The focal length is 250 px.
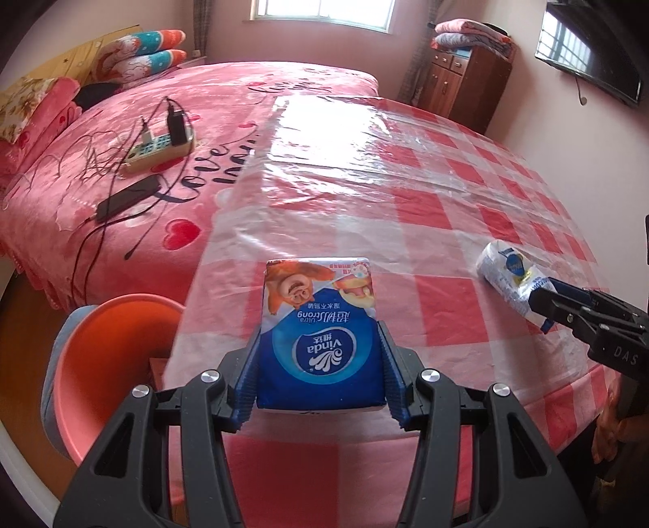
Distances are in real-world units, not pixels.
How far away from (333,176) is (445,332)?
0.575 ft

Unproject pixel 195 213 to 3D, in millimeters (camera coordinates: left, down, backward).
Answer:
(172, -72, -306)

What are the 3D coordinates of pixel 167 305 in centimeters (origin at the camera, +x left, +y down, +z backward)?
(14.9, 3.9, -20.7)

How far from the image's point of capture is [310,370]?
3.66 inches

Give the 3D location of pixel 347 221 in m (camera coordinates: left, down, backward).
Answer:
(-0.022, -0.035, -0.199)

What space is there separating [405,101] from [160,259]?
2632 millimetres

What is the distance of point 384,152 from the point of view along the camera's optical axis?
0.945 ft

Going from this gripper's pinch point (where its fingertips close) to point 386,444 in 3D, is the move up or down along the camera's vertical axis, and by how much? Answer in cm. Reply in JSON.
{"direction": "down", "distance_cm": 6.1}

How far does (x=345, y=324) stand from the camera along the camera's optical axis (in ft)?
0.34

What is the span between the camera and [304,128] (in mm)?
305

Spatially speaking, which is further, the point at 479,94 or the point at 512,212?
the point at 479,94

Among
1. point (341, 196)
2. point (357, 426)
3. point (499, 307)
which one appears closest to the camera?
point (357, 426)

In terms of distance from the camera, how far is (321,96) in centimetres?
41.6

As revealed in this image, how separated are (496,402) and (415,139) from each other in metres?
0.38

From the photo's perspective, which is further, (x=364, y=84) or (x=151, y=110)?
(x=364, y=84)

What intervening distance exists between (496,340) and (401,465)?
4.47 inches

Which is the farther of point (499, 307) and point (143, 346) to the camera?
point (143, 346)

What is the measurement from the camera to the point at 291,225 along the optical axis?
19.0 centimetres

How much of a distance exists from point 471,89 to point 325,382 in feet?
5.79

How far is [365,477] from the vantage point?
92 mm

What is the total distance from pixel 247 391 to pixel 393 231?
166 mm

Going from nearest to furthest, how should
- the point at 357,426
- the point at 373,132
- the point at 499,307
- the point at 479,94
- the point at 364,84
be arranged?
the point at 357,426 < the point at 499,307 < the point at 373,132 < the point at 364,84 < the point at 479,94

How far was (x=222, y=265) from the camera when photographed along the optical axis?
0.16 meters

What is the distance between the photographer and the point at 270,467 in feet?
0.30

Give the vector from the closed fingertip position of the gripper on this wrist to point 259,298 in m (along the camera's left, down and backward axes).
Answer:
(0.038, -0.014, -0.020)

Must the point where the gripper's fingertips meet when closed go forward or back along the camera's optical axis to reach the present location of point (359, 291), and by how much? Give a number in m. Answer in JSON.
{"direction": "back", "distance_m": 0.018}

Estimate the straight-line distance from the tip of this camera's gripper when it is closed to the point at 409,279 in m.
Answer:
0.08
